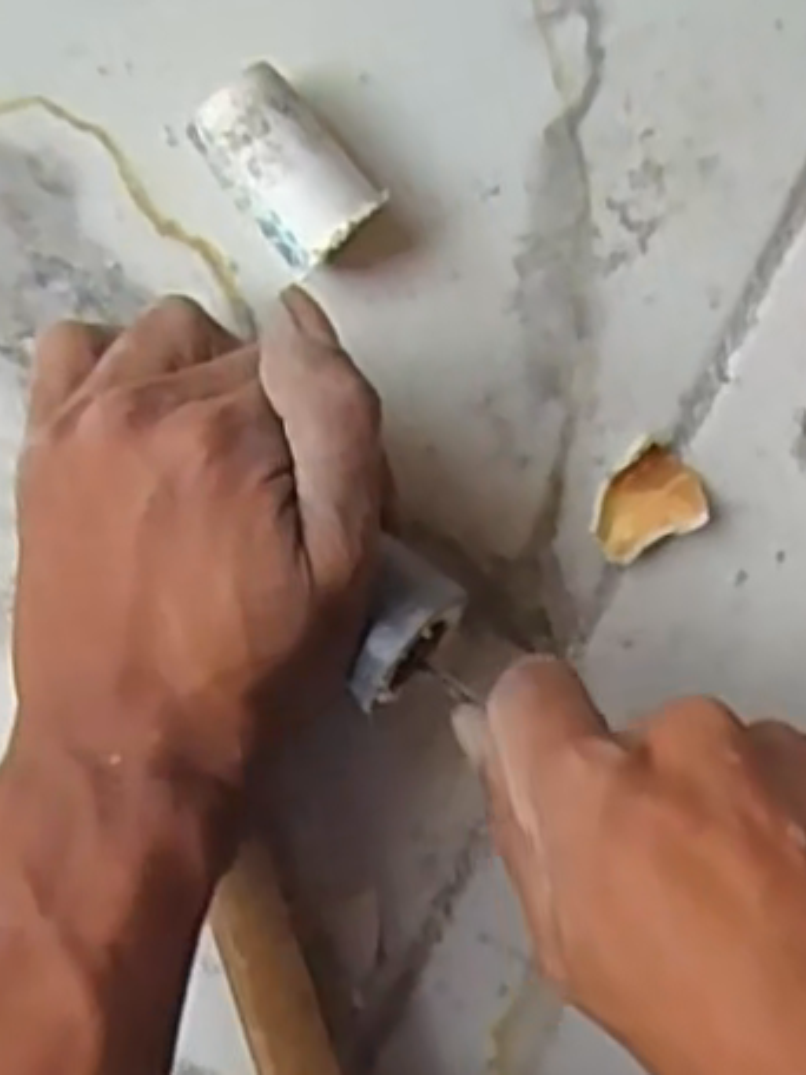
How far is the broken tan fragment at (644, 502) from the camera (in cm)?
38.0
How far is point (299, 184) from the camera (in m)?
0.34
